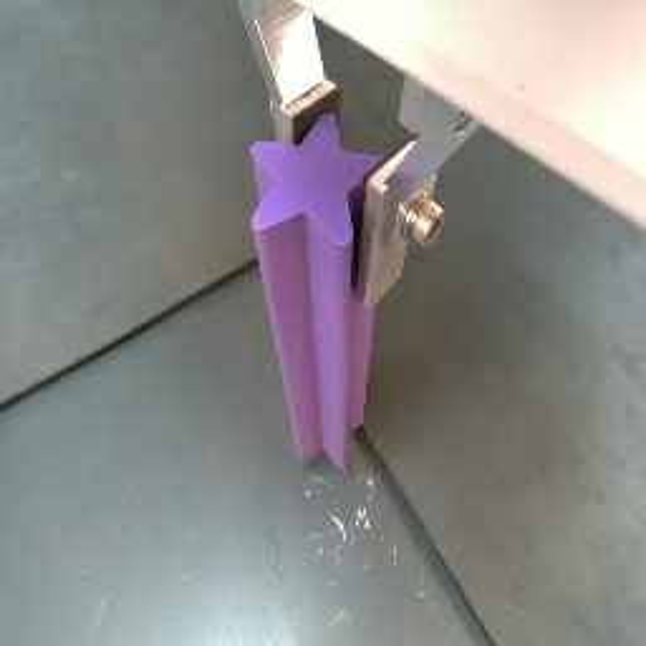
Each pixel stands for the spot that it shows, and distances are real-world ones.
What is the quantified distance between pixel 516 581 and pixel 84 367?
0.990 ft

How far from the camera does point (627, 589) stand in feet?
0.576

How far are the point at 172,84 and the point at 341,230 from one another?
0.245 m

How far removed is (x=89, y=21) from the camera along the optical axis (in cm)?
27.4

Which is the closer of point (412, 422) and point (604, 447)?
point (604, 447)

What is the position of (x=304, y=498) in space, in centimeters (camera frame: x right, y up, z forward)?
(-0.7, -8.2, 25.0)

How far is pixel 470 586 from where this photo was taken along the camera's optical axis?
8.38 inches

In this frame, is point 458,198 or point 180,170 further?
point 180,170

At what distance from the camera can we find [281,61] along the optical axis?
0.123 metres

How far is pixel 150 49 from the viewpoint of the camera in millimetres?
290

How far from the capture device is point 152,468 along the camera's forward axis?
0.259 metres

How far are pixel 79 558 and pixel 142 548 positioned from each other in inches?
1.46

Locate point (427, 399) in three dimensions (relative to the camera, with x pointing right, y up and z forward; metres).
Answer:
(0.068, -0.034, 0.238)

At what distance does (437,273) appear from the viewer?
0.243m

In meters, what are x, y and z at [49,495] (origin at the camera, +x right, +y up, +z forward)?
(-0.170, -0.082, 0.250)

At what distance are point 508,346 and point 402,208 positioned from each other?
134 millimetres

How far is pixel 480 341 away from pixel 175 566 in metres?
0.203

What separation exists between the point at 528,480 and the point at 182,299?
10.10 inches

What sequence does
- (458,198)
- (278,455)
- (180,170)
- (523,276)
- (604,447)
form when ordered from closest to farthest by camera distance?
(604,447), (523,276), (458,198), (278,455), (180,170)

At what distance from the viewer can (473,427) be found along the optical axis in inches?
8.69

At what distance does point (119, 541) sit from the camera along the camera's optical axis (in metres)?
0.238

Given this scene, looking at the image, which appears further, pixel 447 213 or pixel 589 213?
pixel 447 213

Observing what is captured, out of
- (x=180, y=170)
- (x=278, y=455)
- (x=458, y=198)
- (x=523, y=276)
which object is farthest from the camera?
(x=180, y=170)
